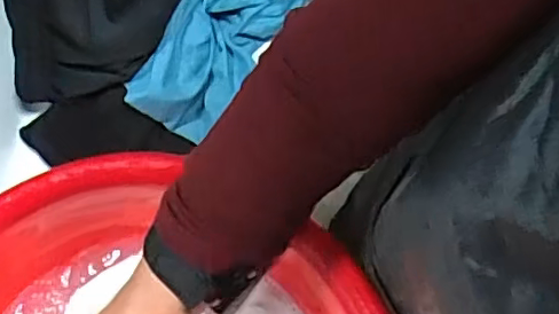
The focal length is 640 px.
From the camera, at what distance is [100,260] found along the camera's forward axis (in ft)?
1.86

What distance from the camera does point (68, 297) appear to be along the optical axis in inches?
22.29

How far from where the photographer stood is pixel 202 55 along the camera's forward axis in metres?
0.65

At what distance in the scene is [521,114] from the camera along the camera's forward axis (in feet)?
0.78

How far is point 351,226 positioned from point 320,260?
0.297 ft

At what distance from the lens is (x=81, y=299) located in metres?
0.55

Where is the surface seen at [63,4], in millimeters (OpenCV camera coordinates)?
(-223, -157, 632)

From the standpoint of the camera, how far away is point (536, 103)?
231 mm

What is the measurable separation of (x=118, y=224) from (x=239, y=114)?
22.9 cm

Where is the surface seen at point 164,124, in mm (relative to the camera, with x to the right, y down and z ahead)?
(-122, -35, 673)

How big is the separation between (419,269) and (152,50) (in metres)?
0.37

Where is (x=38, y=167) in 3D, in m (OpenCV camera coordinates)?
(-0.300, 0.013, 0.784)

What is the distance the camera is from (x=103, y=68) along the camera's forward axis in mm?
628

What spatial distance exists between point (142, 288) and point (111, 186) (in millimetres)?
107

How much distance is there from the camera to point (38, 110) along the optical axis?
76.8cm

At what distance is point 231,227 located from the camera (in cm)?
37.7
